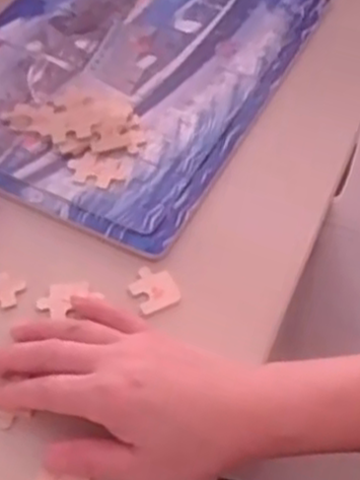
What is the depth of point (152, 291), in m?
0.463
